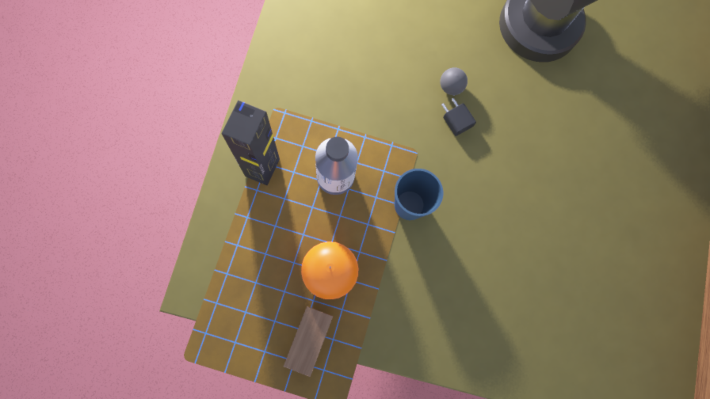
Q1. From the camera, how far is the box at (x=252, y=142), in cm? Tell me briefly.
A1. I'd estimate 62.6 cm.

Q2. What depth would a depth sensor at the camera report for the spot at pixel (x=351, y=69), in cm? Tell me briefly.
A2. 85.9 cm.

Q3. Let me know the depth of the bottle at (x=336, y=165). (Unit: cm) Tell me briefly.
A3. It's 69.9 cm away.

